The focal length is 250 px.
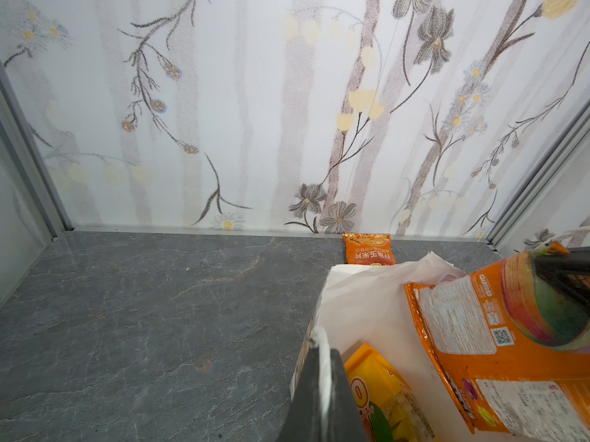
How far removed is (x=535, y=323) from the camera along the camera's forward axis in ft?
0.49

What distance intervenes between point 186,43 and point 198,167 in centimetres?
20.4

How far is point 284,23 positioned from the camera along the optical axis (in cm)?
41.2

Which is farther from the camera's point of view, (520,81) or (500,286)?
(520,81)

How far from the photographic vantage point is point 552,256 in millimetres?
144

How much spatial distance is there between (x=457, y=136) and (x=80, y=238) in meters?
0.85

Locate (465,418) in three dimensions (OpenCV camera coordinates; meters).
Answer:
(0.151, 0.164, 0.202)

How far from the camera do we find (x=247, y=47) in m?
0.43

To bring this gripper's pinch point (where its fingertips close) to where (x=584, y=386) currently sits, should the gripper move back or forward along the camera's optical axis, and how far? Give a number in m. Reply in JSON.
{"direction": "forward", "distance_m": 0.035}

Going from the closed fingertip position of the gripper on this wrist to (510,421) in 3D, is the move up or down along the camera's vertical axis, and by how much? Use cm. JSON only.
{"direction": "down", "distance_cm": 9.0}

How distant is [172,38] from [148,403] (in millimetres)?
489

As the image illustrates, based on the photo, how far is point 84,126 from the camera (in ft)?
1.53

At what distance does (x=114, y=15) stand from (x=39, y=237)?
1.289ft

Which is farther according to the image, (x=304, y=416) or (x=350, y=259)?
(x=350, y=259)

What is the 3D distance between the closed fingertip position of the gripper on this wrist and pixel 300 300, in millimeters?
409

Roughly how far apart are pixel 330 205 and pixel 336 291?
1.423ft

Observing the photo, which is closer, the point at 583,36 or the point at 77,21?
the point at 77,21

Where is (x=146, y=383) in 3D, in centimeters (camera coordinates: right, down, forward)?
(-19.6, 20.4, 36.2)

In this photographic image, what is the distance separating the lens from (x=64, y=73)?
0.42m

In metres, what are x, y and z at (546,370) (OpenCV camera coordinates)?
(0.167, 0.094, 0.145)

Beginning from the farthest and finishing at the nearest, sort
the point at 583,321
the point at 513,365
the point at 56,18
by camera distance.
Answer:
the point at 56,18 > the point at 513,365 > the point at 583,321

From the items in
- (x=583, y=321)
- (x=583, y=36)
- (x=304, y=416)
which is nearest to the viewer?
(x=304, y=416)

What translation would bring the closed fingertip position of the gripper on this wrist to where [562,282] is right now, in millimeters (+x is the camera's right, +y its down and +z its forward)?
(162, -13, 45)

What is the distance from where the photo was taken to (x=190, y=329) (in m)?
0.42

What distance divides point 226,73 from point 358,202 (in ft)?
1.33

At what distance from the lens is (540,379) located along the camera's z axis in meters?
0.15

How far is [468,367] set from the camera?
0.20m
